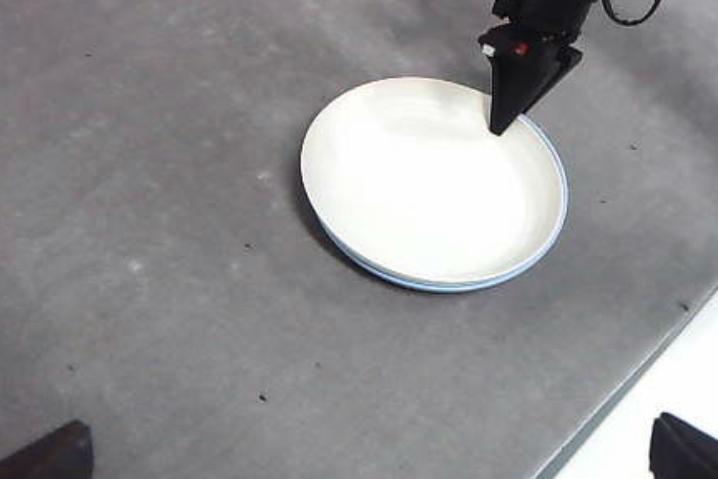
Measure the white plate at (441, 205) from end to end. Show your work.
Physical span ≈ 20.4 cm
Edge pixels: (305, 142), (560, 228)
Span in the image = √((560 - 305)² + (228 - 142)²) = 269 px
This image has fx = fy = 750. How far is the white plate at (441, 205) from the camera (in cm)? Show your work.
Depth = focal length · physical span / span in the image = 750 · 20.4 / 269 = 56.9 cm
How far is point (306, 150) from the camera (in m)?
0.57
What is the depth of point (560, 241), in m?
0.59
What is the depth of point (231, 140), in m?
0.61
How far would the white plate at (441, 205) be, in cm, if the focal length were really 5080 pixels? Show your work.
Depth = focal length · physical span / span in the image = 5080 · 20.4 / 269 = 385.2 cm
